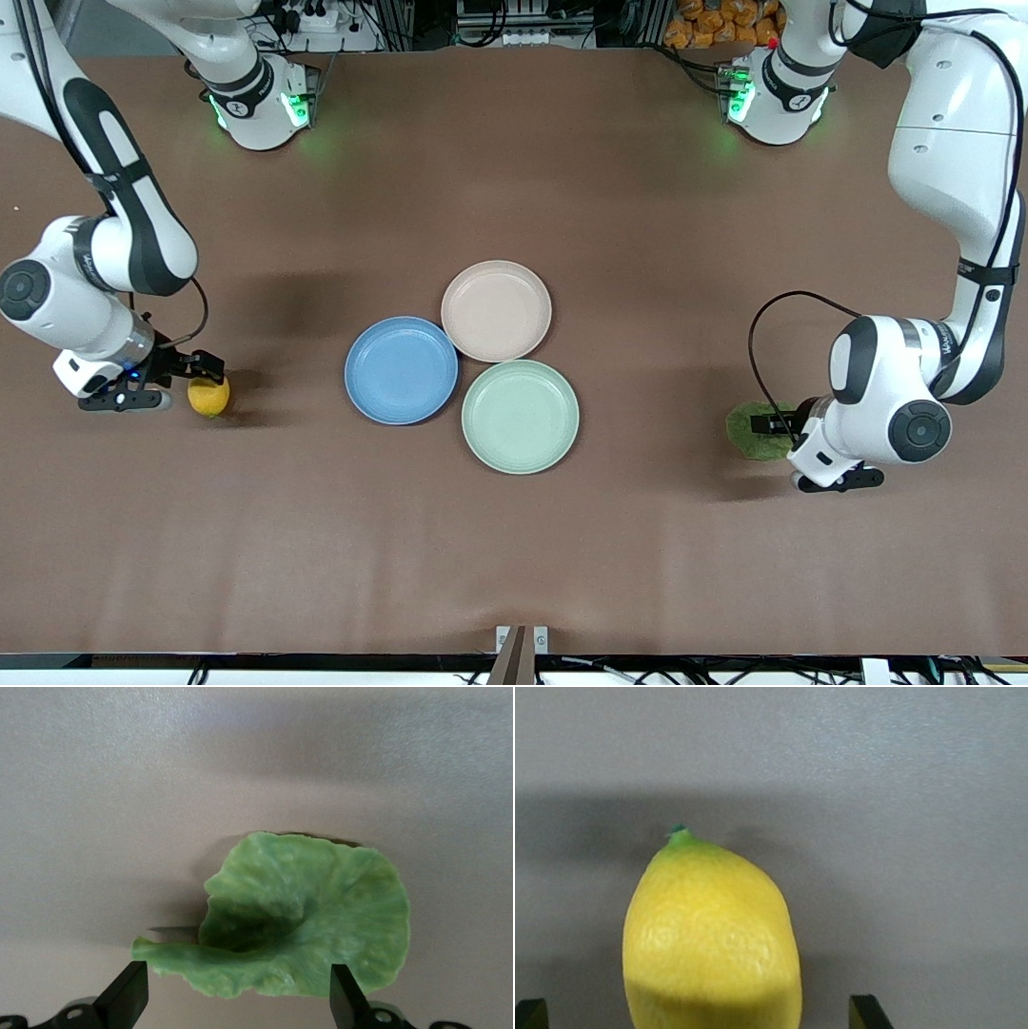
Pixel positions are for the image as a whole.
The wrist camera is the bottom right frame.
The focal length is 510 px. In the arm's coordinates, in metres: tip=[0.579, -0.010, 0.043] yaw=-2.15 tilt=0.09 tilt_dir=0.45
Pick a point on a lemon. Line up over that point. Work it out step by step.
Lemon: at (710, 960)
Going straight down, the gripper lands at: (700, 1004)
Error right in the image ≈ 0.005 m
Error up in the image ≈ 0.019 m
Image right, in the arm's axes = (cos(yaw), sin(yaw)) = (cos(-2.15), sin(-2.15)) = (-0.547, -0.837)
Image up, in the arm's axes = (-sin(yaw), cos(yaw)) = (0.837, -0.547)
Move = error right · image right + error up · image up = 0.005 · (-0.547, -0.837) + 0.019 · (0.837, -0.547) = (0.013, -0.015) m
Target = tip + move = (0.579, -0.010) + (0.013, -0.015) = (0.592, -0.025) m
Distance to move = √(0.013² + (-0.015)²) = 0.01985 m
Lined up already (within 0.02 m)? 0.01985 < 0.02, so yes
